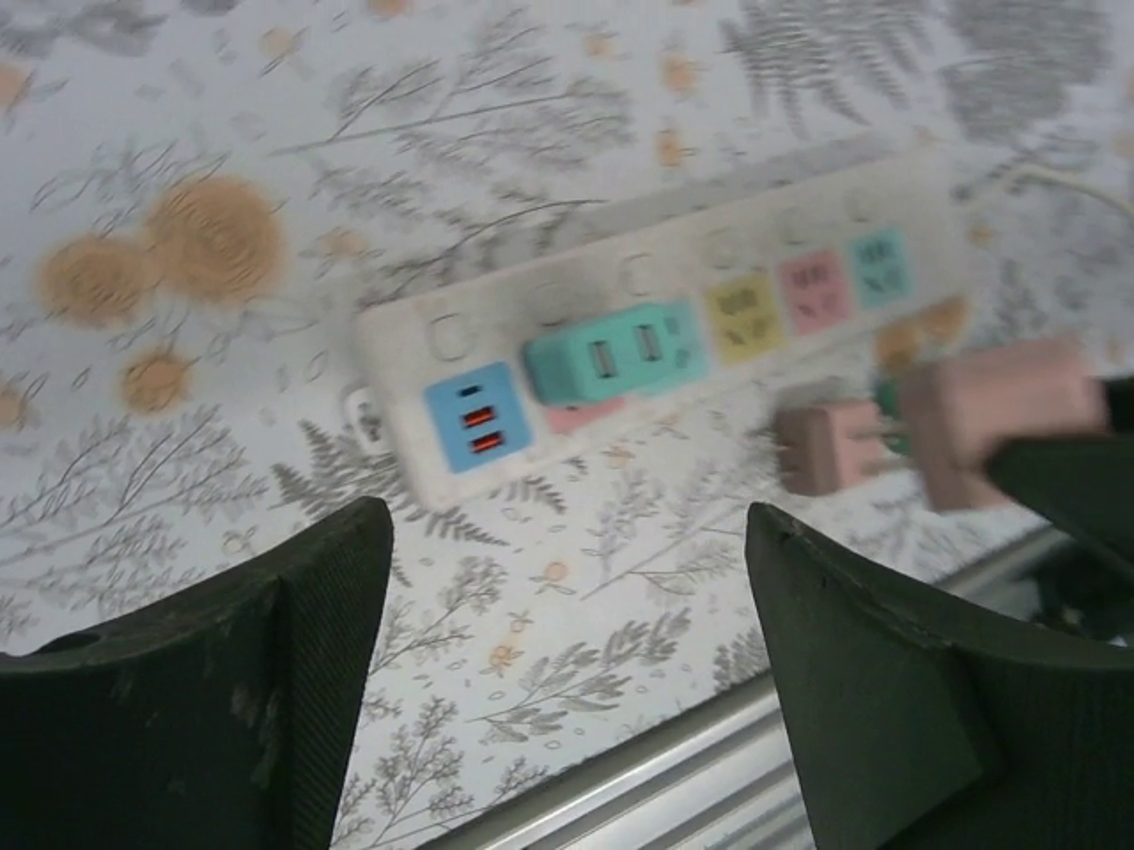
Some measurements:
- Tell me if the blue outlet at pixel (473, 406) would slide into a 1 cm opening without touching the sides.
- No
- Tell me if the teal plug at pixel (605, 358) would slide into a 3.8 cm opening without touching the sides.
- Yes
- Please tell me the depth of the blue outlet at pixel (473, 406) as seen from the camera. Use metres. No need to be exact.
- ~0.26 m
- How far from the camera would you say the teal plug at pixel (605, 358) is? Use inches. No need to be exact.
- ~9 in
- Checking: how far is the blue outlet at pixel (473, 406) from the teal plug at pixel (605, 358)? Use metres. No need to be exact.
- ~0.06 m
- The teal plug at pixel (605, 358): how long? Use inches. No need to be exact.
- ~2 in
